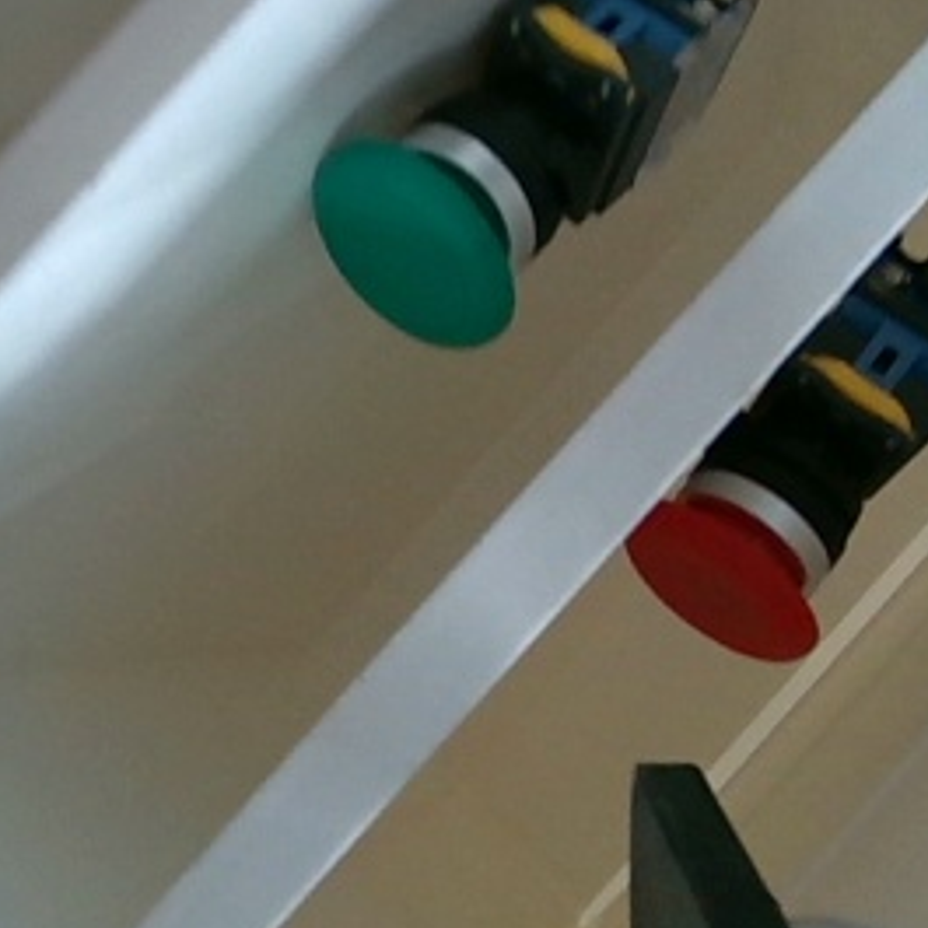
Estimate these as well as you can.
If this photo were mirrored by mistake, on which side of the green-capped button seen at (411,232) would the red-capped button seen at (723,572) appear, left or right?
Left.
After turning this image a quarter turn clockwise, is the green-capped button seen at (411,232) above or below the red-capped button seen at (723,572)?
Above.
